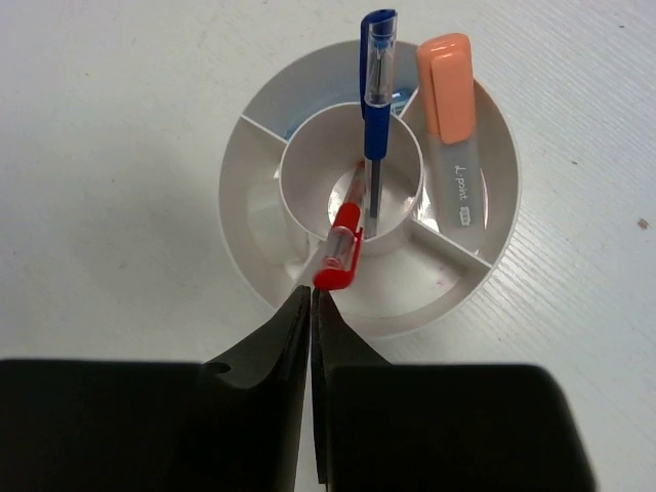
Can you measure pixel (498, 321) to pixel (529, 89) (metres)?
0.157 meters.
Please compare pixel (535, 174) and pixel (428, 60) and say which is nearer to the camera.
Pixel (428, 60).
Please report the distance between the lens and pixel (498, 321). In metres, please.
0.264 meters.
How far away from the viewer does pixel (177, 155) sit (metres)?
0.324 meters.
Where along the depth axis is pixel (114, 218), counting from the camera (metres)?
0.334 meters.
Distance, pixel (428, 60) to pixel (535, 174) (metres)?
0.137 meters.
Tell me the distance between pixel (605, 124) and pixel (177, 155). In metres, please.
0.309 meters.
